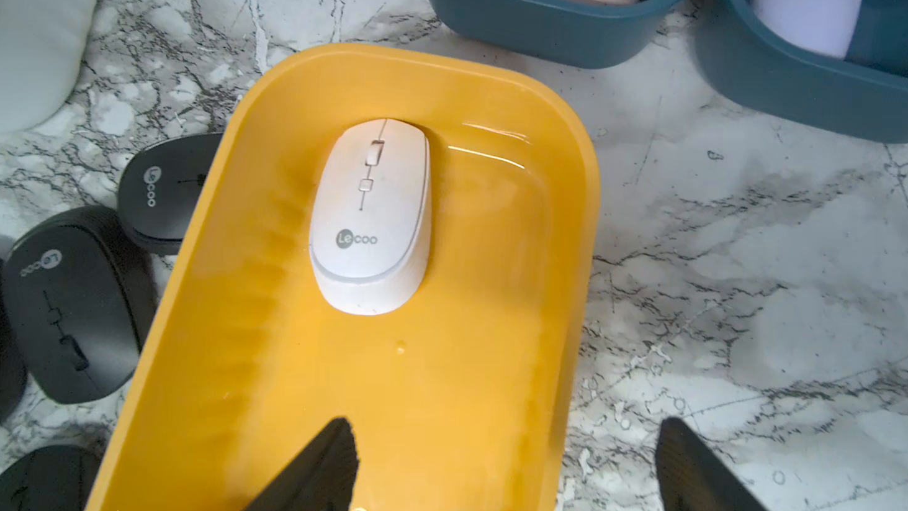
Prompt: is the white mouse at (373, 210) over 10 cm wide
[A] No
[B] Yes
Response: [A]

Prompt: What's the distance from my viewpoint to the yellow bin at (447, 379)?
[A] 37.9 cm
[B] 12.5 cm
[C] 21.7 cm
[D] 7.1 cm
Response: [C]

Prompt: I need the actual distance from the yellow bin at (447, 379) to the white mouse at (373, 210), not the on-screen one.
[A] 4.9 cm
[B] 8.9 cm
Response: [B]

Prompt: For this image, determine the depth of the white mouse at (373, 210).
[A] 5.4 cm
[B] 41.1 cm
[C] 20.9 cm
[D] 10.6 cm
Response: [C]

